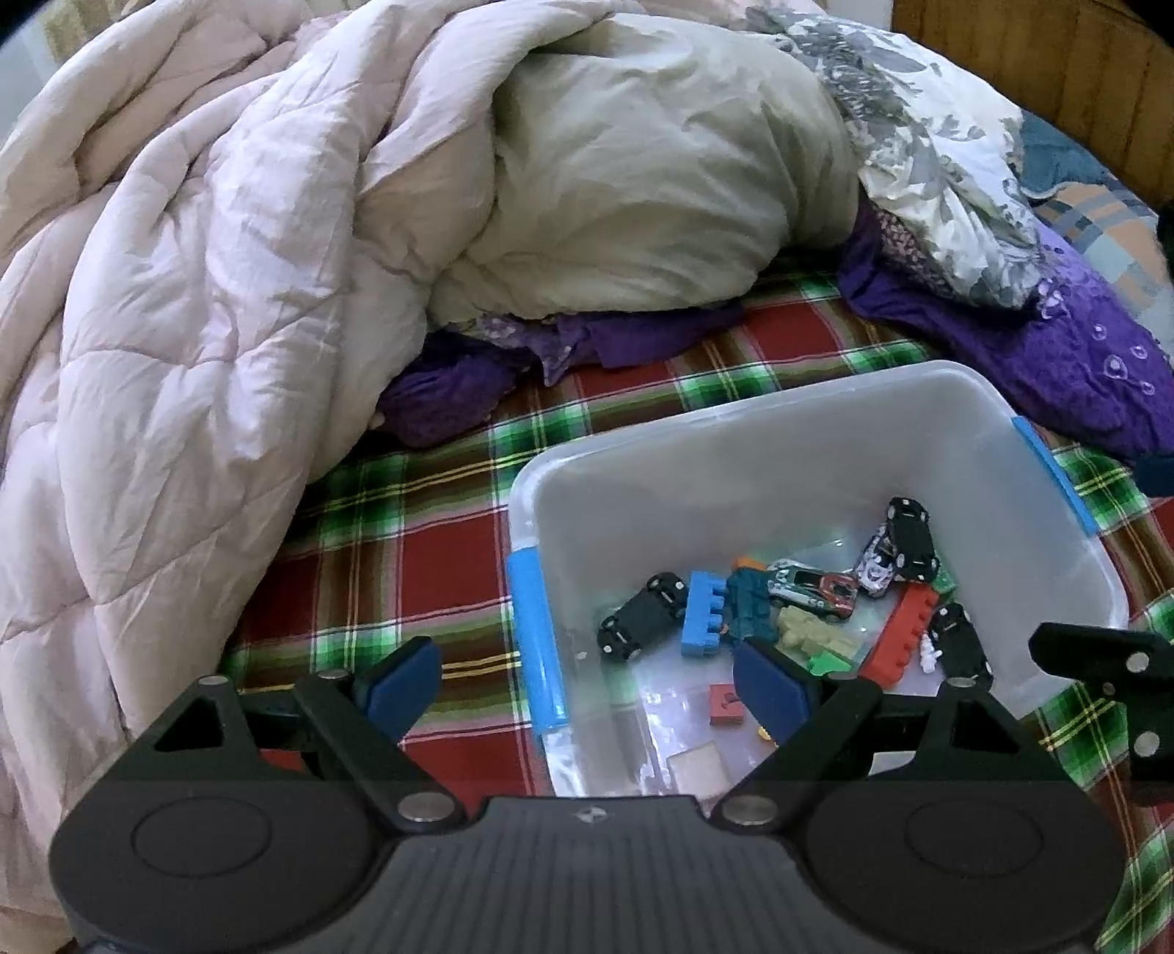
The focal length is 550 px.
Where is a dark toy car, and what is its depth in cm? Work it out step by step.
Position in the image: (654, 610)
Edge pixels: (628, 600), (660, 638)
Size in pixels = √((660 - 628)² + (638 - 600)²) = 50 px
Physical size ≈ 3.2 cm
Distance from the camera = focal length × physical size / size in pixels = 550 × 3.2 / 50 = 35.2 cm
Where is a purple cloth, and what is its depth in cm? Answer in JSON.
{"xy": [458, 379], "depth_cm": 42.6}
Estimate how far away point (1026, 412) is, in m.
0.37
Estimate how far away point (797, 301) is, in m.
0.49
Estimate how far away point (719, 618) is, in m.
0.32
